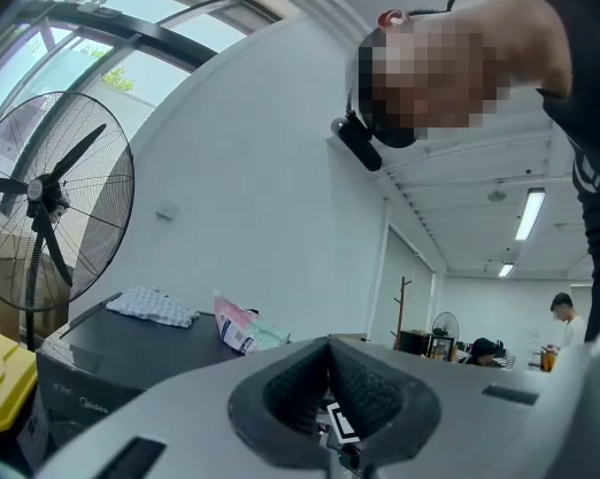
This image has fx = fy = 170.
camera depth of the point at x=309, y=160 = 153 centimeters
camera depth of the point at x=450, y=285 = 399 centimeters
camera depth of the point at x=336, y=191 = 171 centimeters
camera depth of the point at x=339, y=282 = 165 centimeters
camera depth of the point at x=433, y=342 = 222 centimeters
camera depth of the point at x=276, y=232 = 131 centimeters
